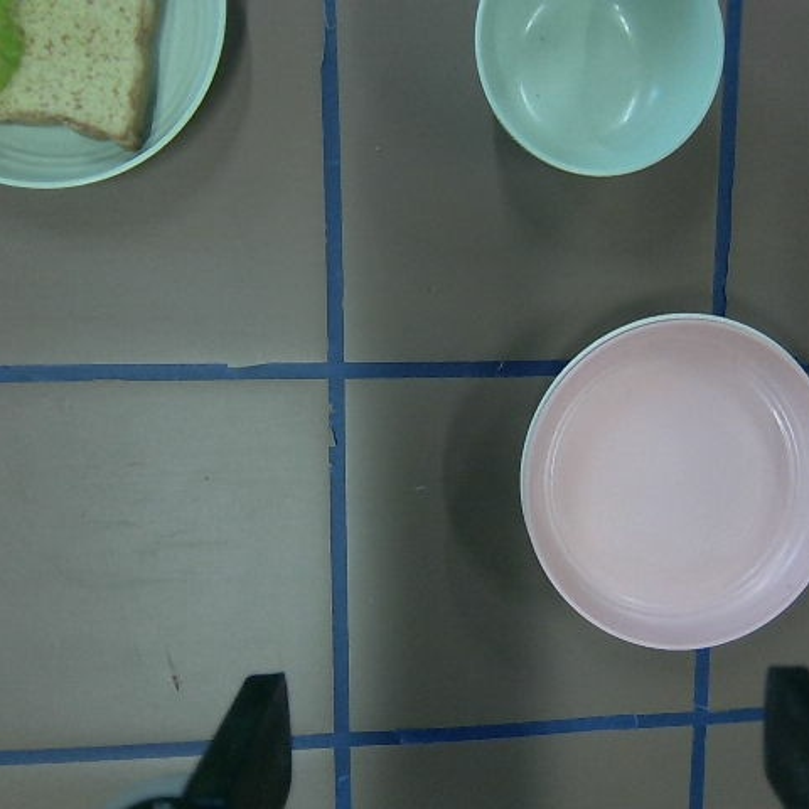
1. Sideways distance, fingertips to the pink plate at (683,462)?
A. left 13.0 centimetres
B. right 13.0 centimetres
B
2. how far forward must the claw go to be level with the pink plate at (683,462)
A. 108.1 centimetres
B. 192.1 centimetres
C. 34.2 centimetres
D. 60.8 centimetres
C
